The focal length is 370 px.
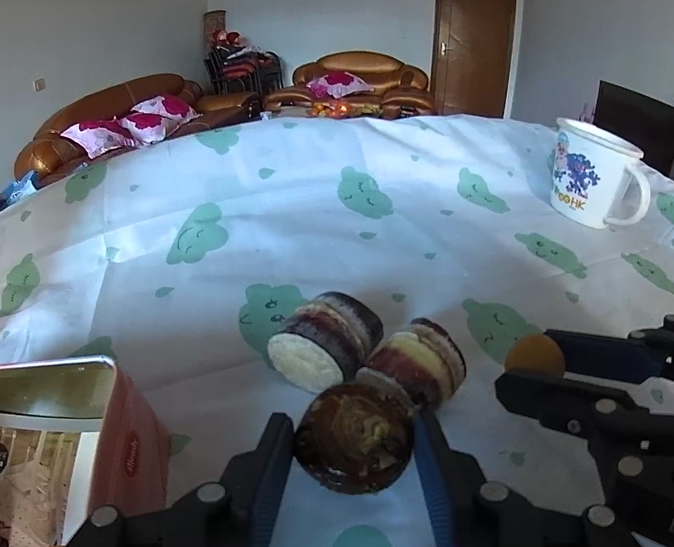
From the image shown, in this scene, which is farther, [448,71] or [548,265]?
[448,71]

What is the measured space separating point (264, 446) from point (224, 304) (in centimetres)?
13.2

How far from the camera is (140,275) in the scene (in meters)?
0.241

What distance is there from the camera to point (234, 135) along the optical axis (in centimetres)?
31.9

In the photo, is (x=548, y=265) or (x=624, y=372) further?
(x=548, y=265)

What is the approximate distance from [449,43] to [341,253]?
13.838 feet

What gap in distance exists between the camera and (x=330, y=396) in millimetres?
117

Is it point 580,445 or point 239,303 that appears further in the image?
point 239,303

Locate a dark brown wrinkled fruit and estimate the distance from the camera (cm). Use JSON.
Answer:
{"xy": [355, 445], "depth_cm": 10.2}

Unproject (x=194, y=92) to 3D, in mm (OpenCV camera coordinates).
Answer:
(-1372, -1794, 3085)

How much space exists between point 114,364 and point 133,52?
366.1 centimetres

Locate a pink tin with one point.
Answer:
[20, 460]

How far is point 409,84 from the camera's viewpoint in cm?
326.4

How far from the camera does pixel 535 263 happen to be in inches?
9.75

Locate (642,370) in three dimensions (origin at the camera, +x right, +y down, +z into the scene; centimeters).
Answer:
(12.1, 3.3, 10.5)

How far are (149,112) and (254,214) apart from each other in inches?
107.08

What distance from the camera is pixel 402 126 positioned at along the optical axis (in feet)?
1.193

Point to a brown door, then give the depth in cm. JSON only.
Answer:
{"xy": [475, 39], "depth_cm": 327.6}

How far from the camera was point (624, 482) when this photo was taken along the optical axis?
5.6 centimetres

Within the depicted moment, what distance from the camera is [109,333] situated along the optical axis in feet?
0.628
